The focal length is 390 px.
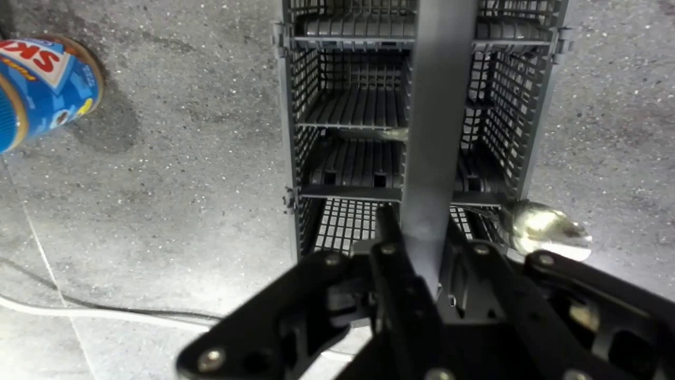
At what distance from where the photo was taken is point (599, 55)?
1.072ft

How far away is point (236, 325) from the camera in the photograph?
9.2 cm

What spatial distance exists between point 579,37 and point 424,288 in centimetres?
32.3

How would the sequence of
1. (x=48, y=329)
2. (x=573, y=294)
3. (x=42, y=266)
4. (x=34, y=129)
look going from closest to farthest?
(x=573, y=294) → (x=34, y=129) → (x=42, y=266) → (x=48, y=329)

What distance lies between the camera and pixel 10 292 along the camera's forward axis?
53.7 cm

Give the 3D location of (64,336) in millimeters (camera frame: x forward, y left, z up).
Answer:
(573, 409, -215)

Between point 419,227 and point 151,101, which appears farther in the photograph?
point 151,101

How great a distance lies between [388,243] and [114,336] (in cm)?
58.6

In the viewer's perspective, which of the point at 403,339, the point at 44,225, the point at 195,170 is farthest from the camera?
the point at 44,225

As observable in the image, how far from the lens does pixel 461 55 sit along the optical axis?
0.115m

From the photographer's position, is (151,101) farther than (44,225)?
No

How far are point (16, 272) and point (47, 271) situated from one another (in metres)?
0.047

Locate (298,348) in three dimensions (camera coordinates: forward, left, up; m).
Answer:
(0.100, 0.011, -0.041)

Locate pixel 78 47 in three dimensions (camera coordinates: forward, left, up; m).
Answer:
(0.350, 0.237, 0.130)

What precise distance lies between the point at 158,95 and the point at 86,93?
0.193 ft

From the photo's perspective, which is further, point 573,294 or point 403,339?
point 573,294

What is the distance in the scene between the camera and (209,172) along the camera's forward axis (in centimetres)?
41.5

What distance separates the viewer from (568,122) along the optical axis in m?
0.356

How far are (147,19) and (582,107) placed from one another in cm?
39.8

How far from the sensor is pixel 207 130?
0.391m

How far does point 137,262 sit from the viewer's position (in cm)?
48.7

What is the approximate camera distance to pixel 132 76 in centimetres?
37.1
